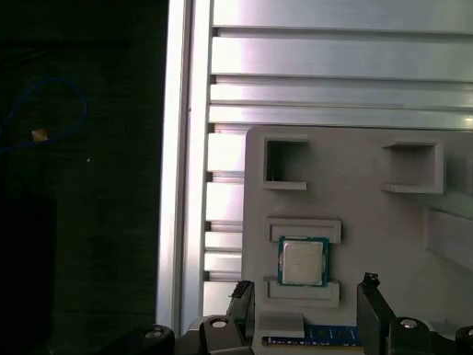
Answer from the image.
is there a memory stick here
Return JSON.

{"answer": true}

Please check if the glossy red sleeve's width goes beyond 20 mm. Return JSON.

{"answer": null}

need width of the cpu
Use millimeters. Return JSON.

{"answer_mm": 37}

